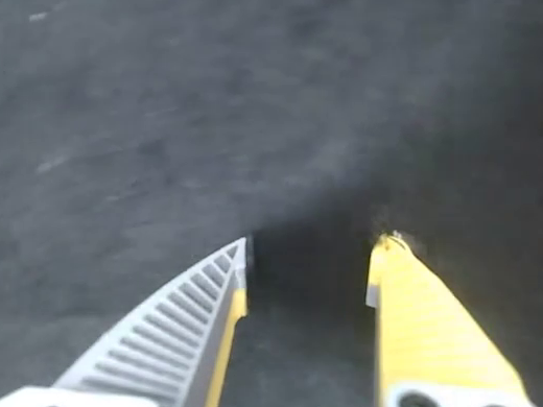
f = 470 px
camera range gap the surface at (343, 310) over the surface at (428, 283) (m): 0.031
the surface at (160, 163) camera distance (m): 0.122
the surface at (393, 241) depth estimate (m): 0.122
